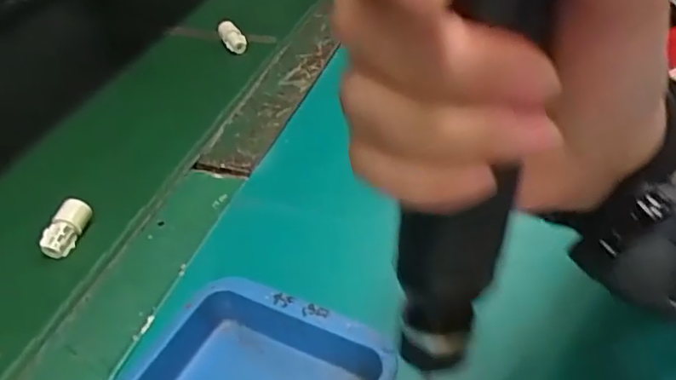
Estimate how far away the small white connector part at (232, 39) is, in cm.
61.8
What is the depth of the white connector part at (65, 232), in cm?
39.9
